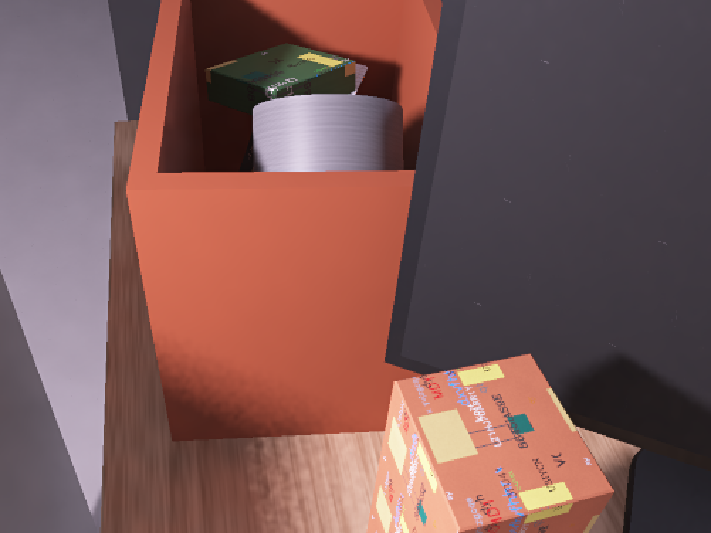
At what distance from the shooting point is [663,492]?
48.8 cm

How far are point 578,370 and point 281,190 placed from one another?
178 mm

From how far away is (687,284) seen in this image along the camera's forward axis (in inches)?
12.58

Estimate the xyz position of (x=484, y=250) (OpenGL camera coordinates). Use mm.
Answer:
(62, 8, -347)

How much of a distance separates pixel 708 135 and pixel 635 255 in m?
0.064

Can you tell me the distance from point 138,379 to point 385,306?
21.8 cm

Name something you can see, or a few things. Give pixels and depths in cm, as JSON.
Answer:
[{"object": "box", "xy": [477, 492], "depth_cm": 26.3}]

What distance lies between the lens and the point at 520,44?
277mm

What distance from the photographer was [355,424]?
1.665 ft

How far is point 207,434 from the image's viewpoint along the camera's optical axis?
49.6 centimetres

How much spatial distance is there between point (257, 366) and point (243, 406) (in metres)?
0.043

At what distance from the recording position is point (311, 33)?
1.987 feet

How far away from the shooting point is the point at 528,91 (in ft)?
0.944

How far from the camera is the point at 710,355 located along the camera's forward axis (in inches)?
13.39

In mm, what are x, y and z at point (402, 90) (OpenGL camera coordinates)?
(39, 149, -609)
